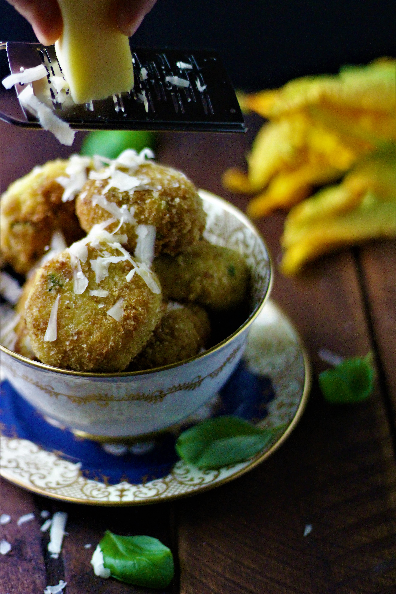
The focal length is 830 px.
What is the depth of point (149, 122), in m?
0.279
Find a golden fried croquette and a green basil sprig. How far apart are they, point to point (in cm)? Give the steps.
Golden fried croquette: pixel (90, 312), depth ≈ 28.1 cm
Green basil sprig: pixel (221, 441), depth ≈ 30.7 cm
Offset across the image ≈ 6.6 cm
Depth offset = 30.7 − 28.1 = 2.6 cm
Total distance = √(offset across the image² + depth offset²) = √(6.6² + 2.6²) = 7.1 cm
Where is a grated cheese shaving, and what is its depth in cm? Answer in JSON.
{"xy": [47, 117], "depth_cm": 27.2}
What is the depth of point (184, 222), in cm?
29.8
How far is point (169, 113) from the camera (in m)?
0.283
